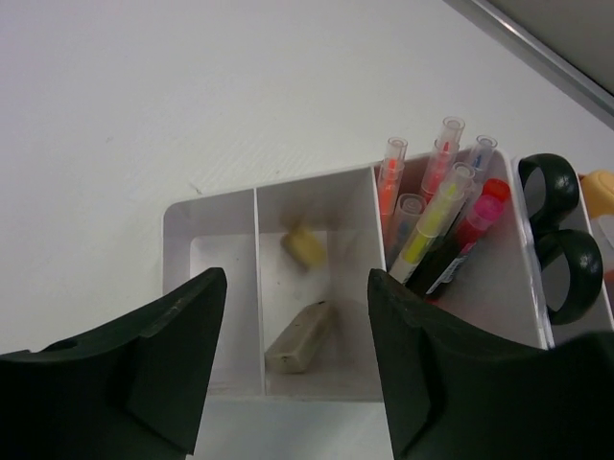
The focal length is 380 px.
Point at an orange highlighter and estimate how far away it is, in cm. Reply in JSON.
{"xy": [390, 170], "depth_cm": 14.9}
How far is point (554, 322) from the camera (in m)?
0.129
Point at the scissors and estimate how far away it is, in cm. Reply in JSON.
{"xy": [557, 198], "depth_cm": 12.5}
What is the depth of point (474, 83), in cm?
31.0
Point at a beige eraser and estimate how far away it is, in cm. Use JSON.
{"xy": [291, 354], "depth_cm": 20.8}
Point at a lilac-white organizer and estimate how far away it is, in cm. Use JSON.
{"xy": [333, 211], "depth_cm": 21.4}
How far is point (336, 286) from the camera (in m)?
0.248
